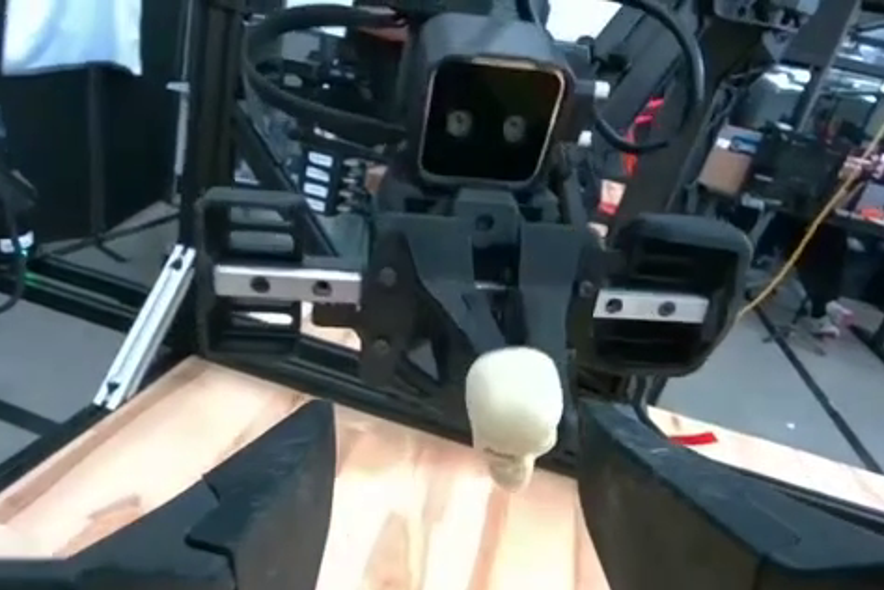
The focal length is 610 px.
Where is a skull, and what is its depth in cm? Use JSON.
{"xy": [511, 400], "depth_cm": 13.2}
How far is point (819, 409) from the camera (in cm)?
285.0
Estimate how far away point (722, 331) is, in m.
0.22
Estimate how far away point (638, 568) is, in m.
0.08
